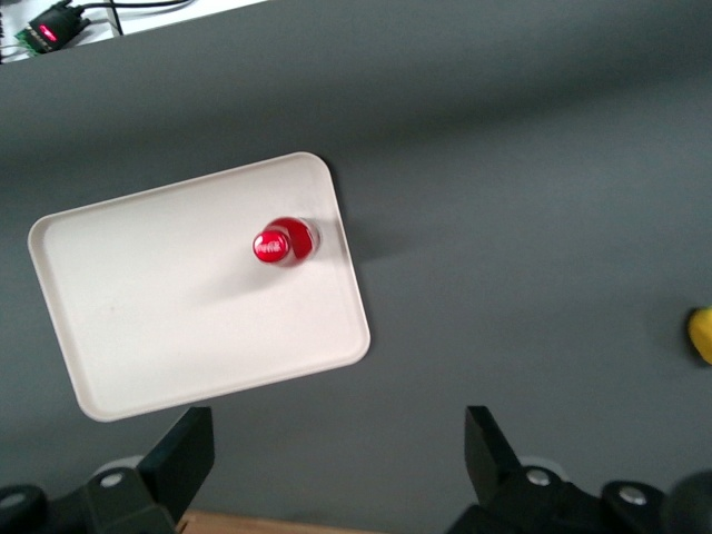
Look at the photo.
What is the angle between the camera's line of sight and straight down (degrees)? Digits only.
6
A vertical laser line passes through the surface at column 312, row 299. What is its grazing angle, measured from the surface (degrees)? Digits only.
89
